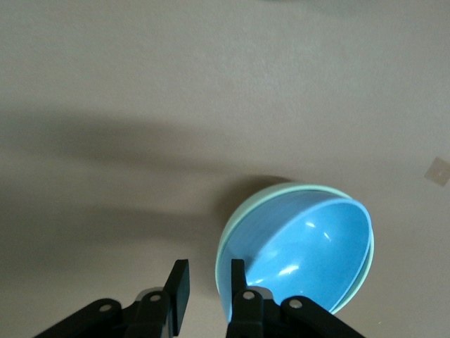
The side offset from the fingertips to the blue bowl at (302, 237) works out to 3.0 in right.
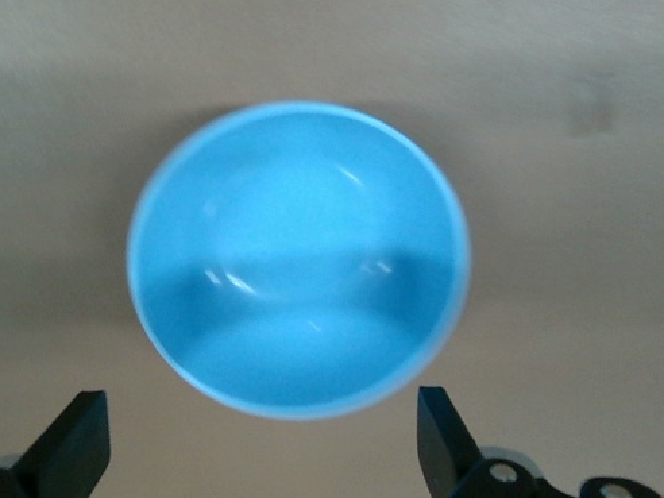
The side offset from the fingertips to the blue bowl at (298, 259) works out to 0.4 in right.
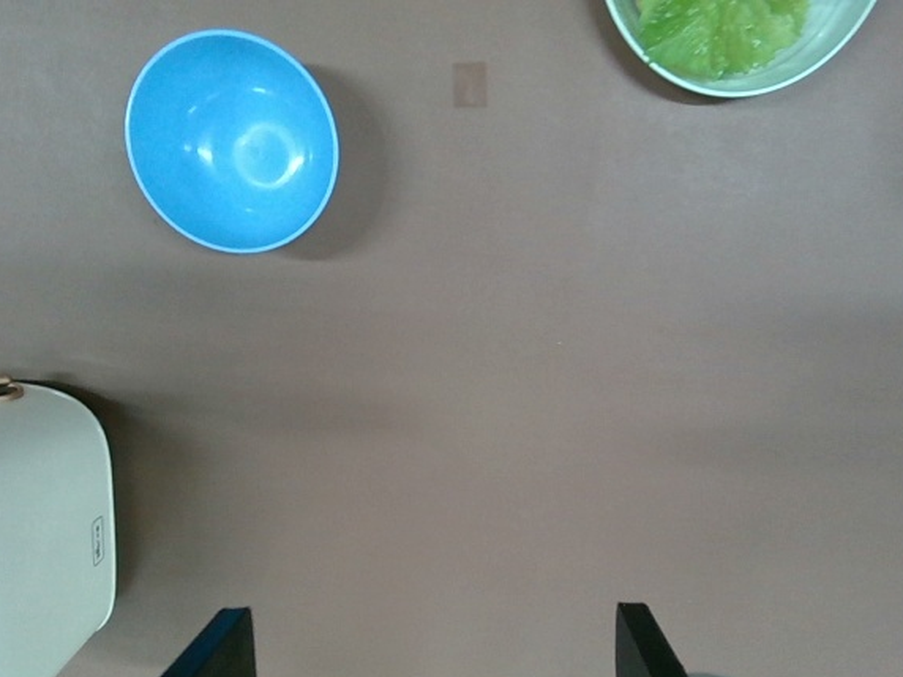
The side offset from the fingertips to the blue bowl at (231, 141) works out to 6.6 in left.
